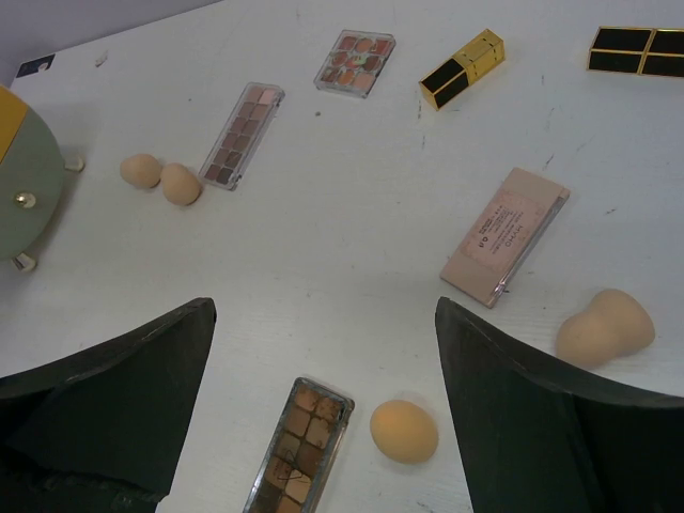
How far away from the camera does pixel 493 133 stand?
13.84 inches

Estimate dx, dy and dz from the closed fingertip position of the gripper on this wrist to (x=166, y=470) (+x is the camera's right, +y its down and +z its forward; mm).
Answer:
(-41, 39, -38)

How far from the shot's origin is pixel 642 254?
0.912 feet

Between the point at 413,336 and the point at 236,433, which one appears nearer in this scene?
the point at 413,336

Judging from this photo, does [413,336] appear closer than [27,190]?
Yes

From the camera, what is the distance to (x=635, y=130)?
0.305m

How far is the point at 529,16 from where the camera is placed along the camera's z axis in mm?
373

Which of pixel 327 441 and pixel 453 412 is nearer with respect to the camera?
pixel 453 412

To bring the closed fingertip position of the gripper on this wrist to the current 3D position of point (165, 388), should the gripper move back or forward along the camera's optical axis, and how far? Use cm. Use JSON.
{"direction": "back", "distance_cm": 4.0}

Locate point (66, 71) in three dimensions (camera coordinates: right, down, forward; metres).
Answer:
(-0.479, -0.333, 0.718)

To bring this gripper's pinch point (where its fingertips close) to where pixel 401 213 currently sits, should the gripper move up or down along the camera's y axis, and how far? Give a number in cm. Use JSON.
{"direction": "up", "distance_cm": 6.0}

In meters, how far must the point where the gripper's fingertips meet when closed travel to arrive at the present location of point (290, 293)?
0.239

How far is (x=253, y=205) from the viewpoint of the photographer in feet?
1.434

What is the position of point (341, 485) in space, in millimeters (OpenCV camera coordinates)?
(-1, 166, 310)

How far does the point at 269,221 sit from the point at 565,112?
0.278 metres

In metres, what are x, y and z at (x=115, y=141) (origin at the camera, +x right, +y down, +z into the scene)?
(-0.319, -0.171, 0.584)

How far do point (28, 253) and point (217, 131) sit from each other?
0.340 m

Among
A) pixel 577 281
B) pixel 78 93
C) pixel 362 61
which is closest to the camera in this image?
pixel 577 281

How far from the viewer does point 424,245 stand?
0.345 m

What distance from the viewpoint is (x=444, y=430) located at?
0.294 meters

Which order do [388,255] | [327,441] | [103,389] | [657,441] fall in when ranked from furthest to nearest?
[388,255] > [327,441] > [103,389] > [657,441]

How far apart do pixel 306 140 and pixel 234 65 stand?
18.1 cm

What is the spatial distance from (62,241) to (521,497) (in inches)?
25.09

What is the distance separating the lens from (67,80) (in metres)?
0.705

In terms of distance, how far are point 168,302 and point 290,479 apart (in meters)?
0.226

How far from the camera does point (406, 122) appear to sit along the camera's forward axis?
0.391 meters

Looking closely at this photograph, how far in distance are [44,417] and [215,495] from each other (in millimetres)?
338
